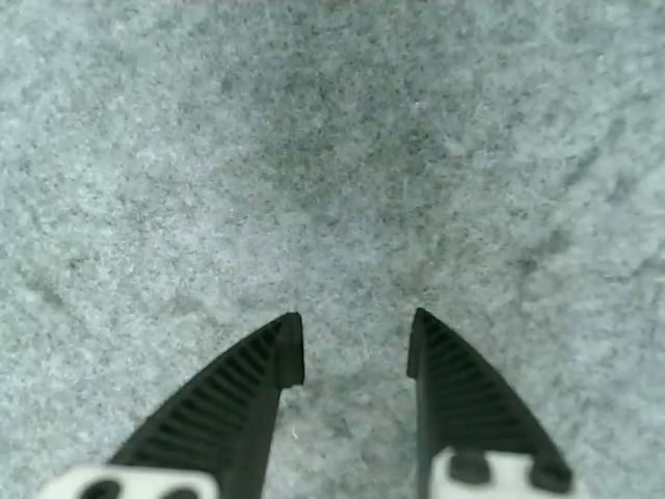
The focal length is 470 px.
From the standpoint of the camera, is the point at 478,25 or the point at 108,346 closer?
the point at 478,25

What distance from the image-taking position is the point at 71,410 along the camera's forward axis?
6.88 inches

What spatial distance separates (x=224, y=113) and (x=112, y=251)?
0.060 meters

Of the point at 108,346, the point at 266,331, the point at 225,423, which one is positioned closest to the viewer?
the point at 225,423

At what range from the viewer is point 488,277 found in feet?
0.519

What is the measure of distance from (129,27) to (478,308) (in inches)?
5.53

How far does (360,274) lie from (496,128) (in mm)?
63

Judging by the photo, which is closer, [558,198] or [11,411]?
[558,198]

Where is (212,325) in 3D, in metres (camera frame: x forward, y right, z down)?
(0.164, -0.042, 0.026)

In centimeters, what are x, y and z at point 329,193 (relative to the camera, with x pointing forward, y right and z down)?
(15.1, 0.0, -1.9)

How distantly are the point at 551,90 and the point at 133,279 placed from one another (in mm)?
146

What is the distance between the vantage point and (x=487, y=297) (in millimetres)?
160

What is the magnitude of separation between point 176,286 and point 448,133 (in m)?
0.102

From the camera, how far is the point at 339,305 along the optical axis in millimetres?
162

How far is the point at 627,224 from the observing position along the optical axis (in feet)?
0.501

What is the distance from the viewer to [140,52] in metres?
0.139

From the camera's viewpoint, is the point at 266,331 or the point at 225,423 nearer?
the point at 225,423

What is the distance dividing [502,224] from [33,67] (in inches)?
6.00

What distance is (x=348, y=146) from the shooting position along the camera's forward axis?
146 millimetres

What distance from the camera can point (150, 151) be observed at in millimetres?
147

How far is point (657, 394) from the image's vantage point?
17.1 cm

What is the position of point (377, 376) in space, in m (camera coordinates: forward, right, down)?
(0.169, 0.017, 0.045)

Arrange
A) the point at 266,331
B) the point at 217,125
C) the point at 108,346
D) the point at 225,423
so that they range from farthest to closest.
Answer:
the point at 108,346 → the point at 217,125 → the point at 266,331 → the point at 225,423
